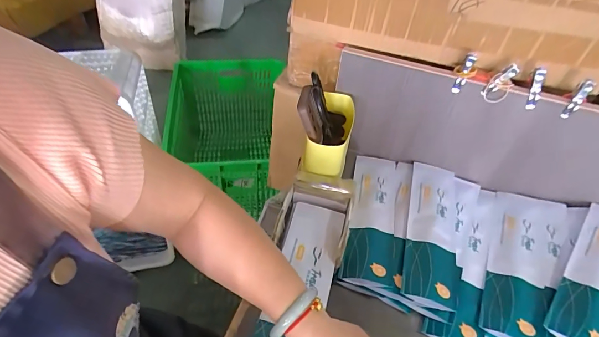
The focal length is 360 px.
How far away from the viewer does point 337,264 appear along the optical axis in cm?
49.6

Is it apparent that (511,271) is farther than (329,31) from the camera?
No

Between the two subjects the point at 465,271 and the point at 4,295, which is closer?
the point at 4,295

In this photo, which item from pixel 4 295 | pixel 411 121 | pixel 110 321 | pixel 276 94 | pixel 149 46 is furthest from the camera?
pixel 149 46

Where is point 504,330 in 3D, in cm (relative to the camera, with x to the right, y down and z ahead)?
(25.8, 20.4, 44.7)

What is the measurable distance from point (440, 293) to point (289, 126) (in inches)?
16.95

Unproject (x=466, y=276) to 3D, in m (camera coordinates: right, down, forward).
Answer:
(0.237, 0.153, 0.505)

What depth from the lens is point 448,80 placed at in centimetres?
54.3

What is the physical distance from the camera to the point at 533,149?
0.56 metres

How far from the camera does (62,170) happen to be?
0.700ft

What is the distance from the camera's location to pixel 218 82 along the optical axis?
1312mm

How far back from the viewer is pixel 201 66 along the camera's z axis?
127.3cm

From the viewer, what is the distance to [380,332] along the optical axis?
1.543ft

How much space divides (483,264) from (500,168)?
0.586 feet

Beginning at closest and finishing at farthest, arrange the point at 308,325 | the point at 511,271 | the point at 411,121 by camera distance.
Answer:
the point at 308,325, the point at 511,271, the point at 411,121

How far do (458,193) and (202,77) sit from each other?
1.02 meters

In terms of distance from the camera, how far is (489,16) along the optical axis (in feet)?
1.63

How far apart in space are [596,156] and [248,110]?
108.7 cm

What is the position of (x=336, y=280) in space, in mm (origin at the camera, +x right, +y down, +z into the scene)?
(51, 153, 488)

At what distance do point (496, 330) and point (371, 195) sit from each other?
25.1cm

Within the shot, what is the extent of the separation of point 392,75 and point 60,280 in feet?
1.65

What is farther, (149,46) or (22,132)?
(149,46)

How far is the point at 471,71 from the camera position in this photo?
1.724 feet
